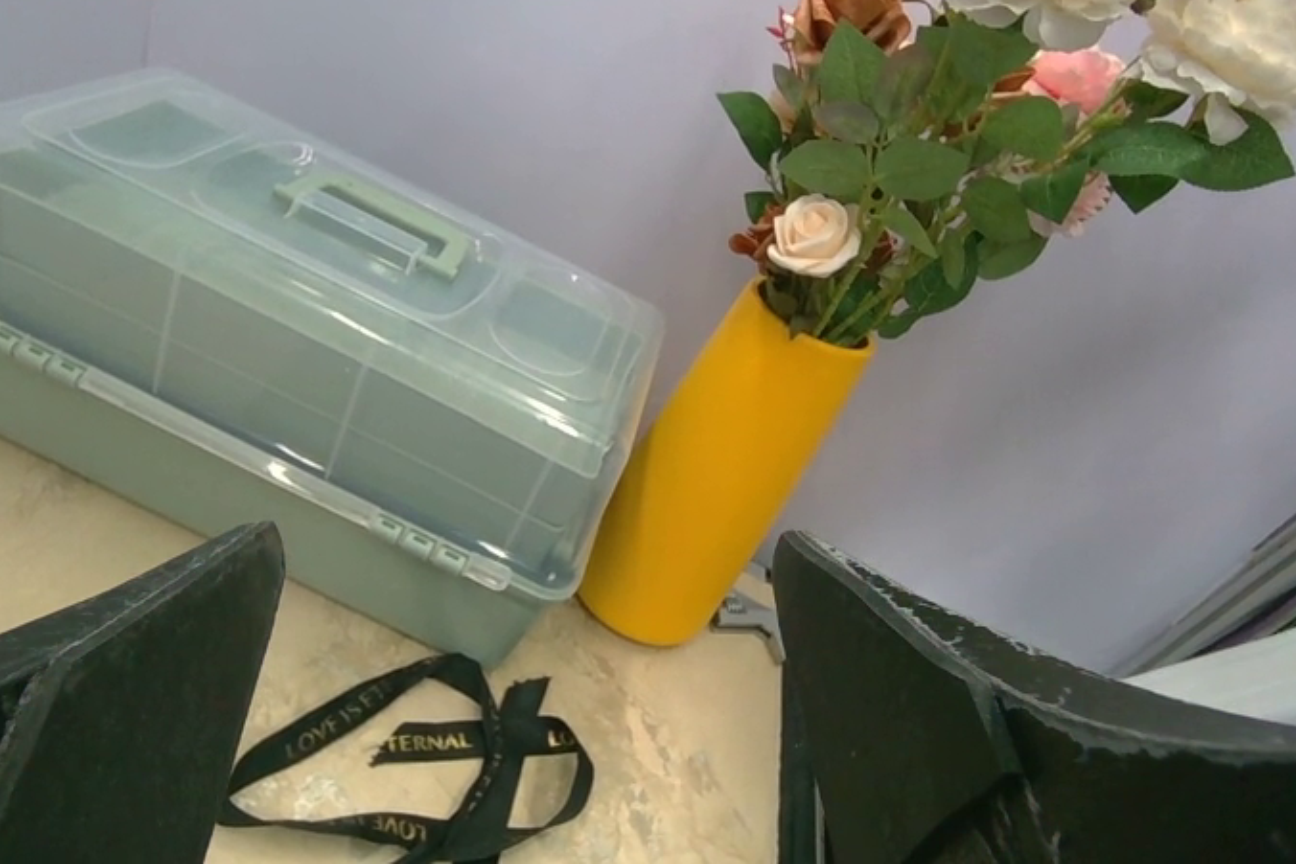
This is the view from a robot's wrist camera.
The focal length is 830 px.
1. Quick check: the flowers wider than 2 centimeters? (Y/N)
Y.
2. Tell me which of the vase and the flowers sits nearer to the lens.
Closer: the flowers
